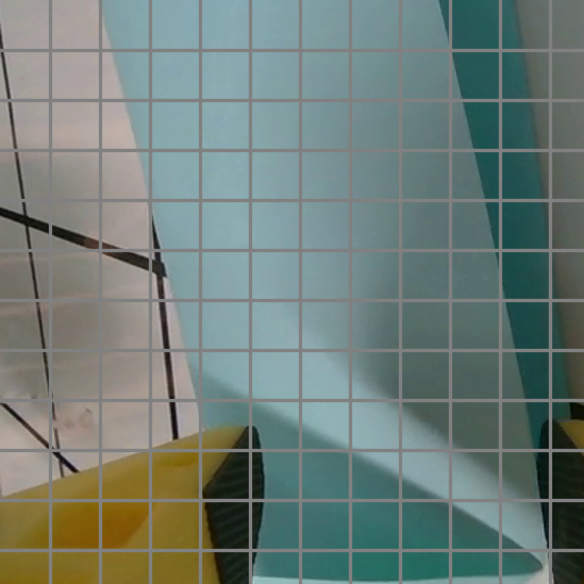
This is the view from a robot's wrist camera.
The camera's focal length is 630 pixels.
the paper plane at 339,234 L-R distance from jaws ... 10 millimeters left
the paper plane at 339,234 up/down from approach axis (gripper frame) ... 25 millimeters up
